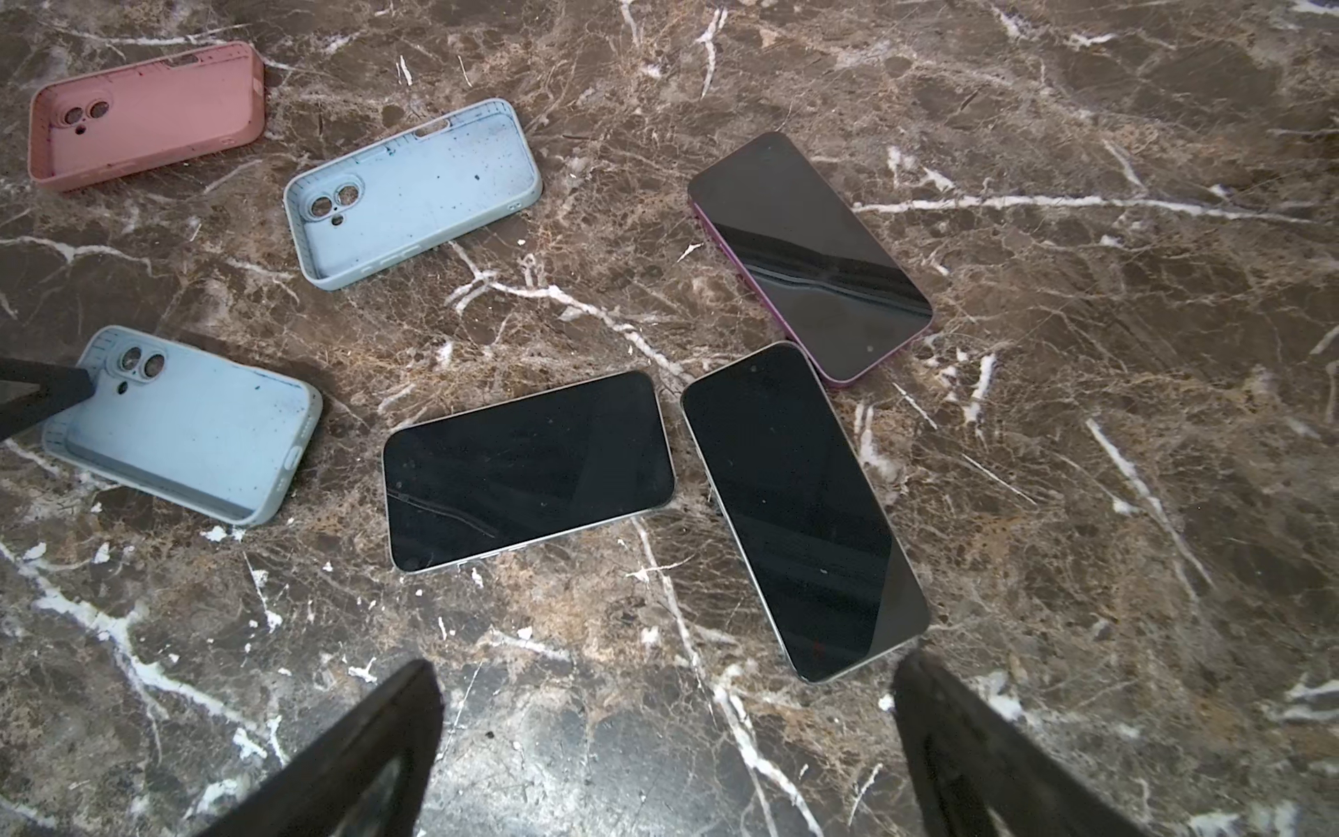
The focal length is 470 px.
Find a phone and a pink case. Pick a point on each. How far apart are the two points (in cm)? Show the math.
Phone: pixel (844, 300), depth ≈ 25.1 cm
Pink case: pixel (160, 111), depth ≈ 31.8 cm
Gap across the image ≈ 45.9 cm
Depth gap = 31.8 − 25.1 = 6.7 cm
Total distance = √(gap across the image² + depth gap²) = √(45.9² + 6.7²) = 46.4 cm
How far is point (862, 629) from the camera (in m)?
0.214
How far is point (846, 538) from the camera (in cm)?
22.3
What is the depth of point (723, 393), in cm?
24.3
